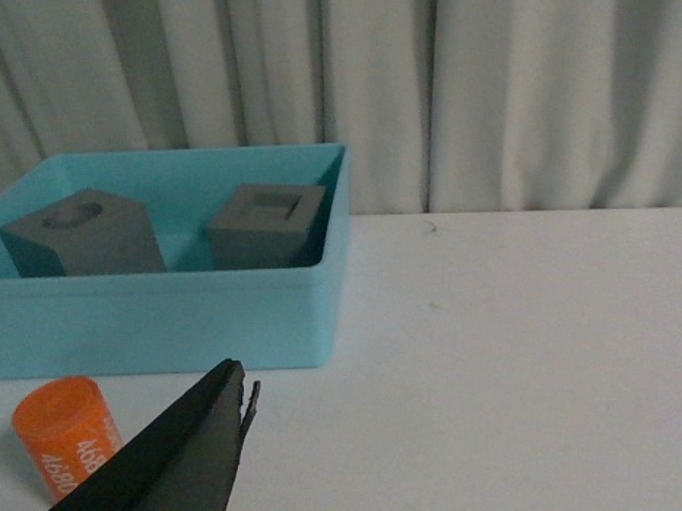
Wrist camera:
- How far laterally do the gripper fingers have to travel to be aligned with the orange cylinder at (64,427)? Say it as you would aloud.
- twenty centimetres left
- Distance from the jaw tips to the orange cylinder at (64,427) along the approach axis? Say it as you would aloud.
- fifteen centimetres
